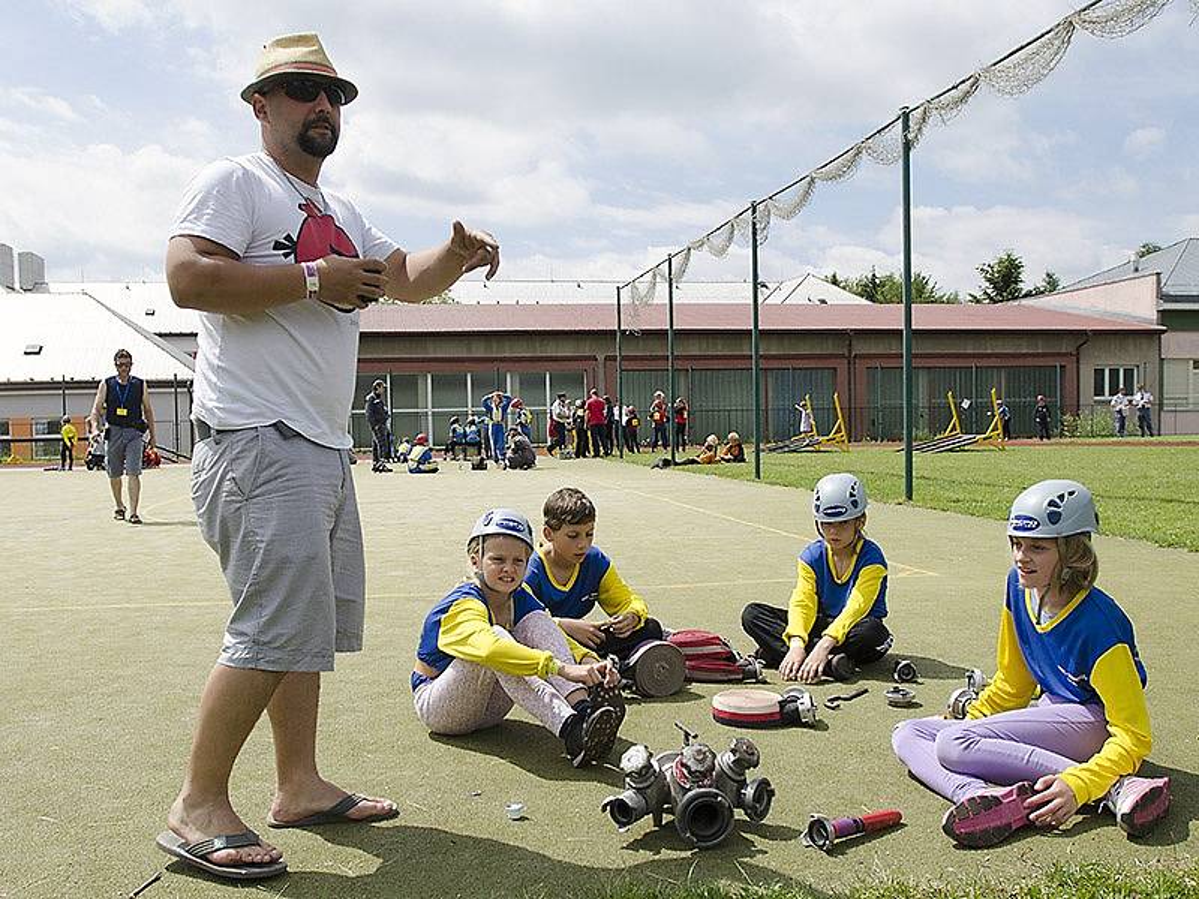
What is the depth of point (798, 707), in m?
4.95
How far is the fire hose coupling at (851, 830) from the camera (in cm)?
356.8
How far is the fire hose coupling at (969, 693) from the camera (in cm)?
472.7
